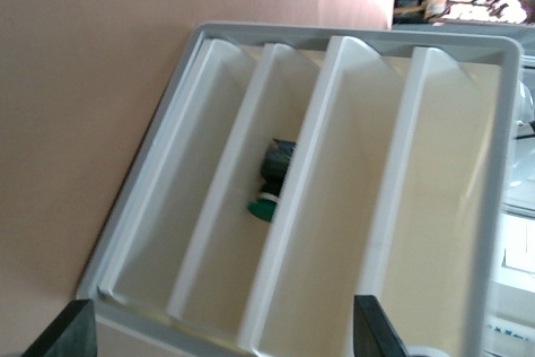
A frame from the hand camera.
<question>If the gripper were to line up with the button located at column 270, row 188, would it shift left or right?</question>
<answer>right</answer>
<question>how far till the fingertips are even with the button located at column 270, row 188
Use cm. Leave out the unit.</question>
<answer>25.8</answer>
